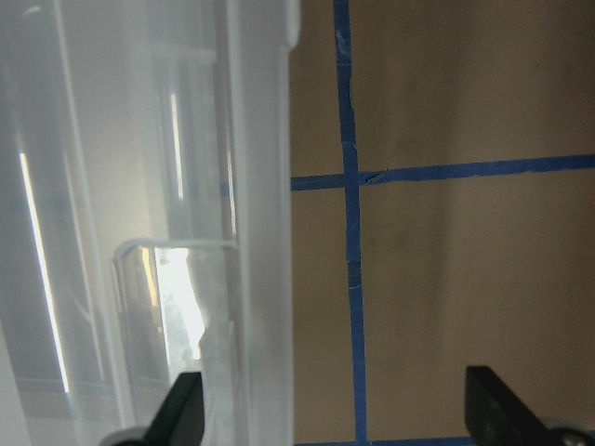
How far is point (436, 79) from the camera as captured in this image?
0.283m

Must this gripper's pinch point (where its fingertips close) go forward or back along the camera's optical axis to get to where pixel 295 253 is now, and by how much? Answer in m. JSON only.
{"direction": "forward", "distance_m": 0.163}

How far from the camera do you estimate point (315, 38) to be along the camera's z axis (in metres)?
0.277

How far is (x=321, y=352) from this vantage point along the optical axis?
0.349m

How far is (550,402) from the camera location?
35.9cm

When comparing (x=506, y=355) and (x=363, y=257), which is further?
(x=506, y=355)

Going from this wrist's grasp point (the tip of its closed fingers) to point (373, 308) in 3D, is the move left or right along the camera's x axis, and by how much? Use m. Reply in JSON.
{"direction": "right", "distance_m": 0.044}

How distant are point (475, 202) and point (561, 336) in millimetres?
137

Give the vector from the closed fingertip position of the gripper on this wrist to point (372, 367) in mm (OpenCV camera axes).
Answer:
(46, 61, 193)

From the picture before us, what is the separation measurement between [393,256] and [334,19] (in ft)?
0.556

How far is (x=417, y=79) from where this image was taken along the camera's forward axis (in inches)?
11.14

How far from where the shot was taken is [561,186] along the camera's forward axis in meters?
0.302

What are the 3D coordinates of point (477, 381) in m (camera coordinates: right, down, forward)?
(0.055, 0.051, 0.136)

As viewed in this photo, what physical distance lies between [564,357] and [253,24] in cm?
34.5

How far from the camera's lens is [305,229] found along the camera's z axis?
1.039 ft

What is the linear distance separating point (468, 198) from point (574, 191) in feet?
0.243

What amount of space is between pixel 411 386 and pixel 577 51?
0.900 feet

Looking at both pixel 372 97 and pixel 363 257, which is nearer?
pixel 372 97

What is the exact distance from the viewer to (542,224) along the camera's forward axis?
31.1 cm

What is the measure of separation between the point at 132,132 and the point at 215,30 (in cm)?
8.9

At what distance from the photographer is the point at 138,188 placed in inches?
12.09

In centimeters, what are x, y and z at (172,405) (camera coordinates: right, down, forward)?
(-3.7, 5.3, 12.2)

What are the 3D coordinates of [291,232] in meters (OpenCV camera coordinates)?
(-0.009, 0.009, 0.318)

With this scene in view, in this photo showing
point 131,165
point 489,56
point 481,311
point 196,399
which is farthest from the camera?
point 481,311

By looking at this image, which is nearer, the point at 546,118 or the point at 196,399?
the point at 196,399

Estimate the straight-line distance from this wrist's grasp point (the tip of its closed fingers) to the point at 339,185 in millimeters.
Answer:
170

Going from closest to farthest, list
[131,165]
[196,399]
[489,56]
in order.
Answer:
[196,399], [489,56], [131,165]
